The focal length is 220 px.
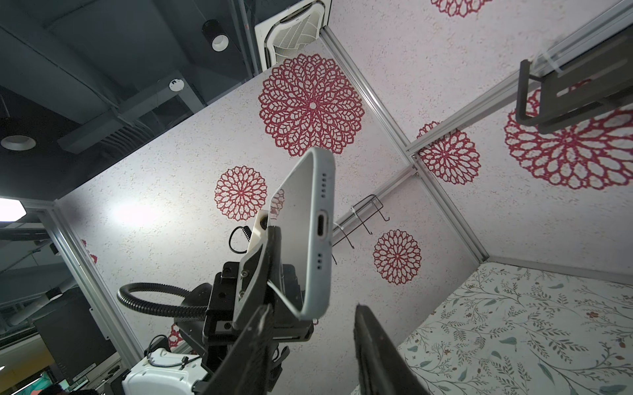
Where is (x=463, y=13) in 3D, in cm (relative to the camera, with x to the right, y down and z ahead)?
(29.5, -33.4, 43.9)

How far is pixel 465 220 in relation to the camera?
75.7 centimetres

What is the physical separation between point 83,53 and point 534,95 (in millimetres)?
3381

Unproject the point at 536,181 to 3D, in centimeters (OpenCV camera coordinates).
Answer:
(50.2, -2.3, 50.0)

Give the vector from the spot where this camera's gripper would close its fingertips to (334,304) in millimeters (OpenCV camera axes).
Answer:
(63, 291, 621)

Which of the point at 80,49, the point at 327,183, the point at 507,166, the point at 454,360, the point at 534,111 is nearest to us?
the point at 327,183

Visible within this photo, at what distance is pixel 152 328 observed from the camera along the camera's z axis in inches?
25.76

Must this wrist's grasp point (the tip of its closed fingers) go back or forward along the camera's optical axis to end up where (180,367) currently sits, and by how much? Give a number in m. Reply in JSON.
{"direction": "forward", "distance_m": 0.263}

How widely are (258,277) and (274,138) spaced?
2.106 ft

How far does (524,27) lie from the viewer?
1.232 ft

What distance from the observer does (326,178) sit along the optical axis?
3.82 inches

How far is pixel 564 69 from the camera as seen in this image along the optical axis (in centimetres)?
34.0

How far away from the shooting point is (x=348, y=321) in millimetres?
713

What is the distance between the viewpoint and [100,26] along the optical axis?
2.09m

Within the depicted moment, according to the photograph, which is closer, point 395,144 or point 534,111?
point 534,111

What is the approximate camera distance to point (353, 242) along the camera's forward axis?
0.75 m

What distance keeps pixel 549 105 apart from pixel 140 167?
98.9 centimetres

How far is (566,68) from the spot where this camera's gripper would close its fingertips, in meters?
0.51

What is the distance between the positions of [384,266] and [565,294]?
16.16 inches

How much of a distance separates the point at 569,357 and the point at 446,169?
46.8 centimetres

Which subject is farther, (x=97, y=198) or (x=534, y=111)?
(x=97, y=198)

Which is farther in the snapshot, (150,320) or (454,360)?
(150,320)

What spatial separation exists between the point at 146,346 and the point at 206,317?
673mm

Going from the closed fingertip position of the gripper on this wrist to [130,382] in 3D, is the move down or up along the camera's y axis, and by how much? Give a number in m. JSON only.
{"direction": "down", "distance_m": 0.241}

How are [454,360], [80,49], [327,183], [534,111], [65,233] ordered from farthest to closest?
1. [80,49]
2. [65,233]
3. [454,360]
4. [534,111]
5. [327,183]

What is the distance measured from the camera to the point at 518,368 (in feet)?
1.35

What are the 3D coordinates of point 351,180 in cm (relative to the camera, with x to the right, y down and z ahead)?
(13.0, -3.7, 77.9)
